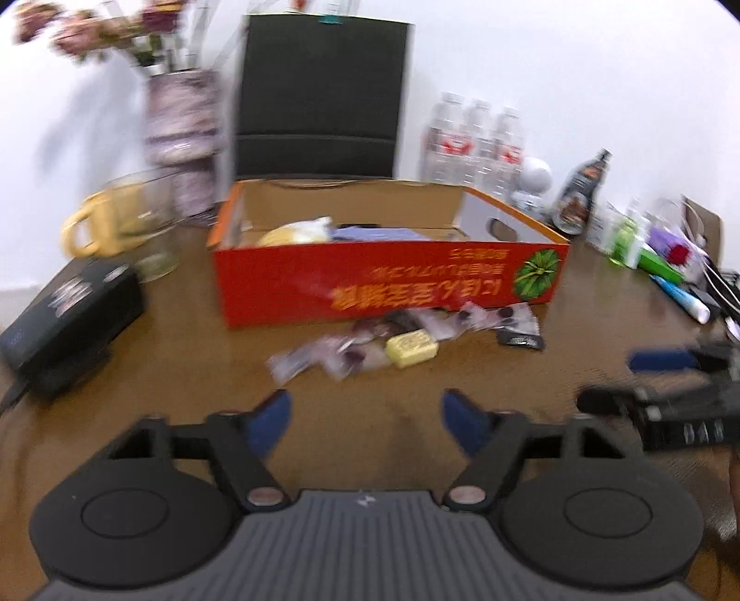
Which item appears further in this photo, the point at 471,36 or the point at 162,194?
the point at 471,36

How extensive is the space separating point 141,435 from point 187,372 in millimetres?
148

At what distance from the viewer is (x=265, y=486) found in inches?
2.50

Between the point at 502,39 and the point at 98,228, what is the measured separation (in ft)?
2.531

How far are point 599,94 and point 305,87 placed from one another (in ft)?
2.259

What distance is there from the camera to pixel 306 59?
0.398 meters

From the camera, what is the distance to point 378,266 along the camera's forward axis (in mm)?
258

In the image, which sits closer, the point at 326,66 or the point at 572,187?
the point at 326,66

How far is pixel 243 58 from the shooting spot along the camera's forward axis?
376 mm

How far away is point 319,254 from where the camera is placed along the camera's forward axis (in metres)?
0.240

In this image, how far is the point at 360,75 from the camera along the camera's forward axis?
1.395 feet

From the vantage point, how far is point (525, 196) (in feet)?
2.170

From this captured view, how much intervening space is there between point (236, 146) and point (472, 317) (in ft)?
1.345

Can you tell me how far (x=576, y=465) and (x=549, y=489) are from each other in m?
0.012

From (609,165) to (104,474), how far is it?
3.314ft

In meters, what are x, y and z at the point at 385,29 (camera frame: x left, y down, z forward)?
(-0.026, -0.419, 0.389)

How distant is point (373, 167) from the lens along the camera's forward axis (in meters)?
0.509

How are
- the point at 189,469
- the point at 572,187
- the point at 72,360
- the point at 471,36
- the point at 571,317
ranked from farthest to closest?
the point at 572,187
the point at 471,36
the point at 571,317
the point at 72,360
the point at 189,469

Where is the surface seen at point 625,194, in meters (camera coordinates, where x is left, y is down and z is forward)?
(-0.716, -0.324, 0.725)

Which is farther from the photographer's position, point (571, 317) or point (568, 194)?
point (568, 194)

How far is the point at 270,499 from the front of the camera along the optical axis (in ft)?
0.193

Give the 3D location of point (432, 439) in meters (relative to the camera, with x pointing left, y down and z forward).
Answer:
(-0.037, 0.074, 0.189)

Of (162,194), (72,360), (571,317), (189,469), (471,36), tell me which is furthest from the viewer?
(471,36)
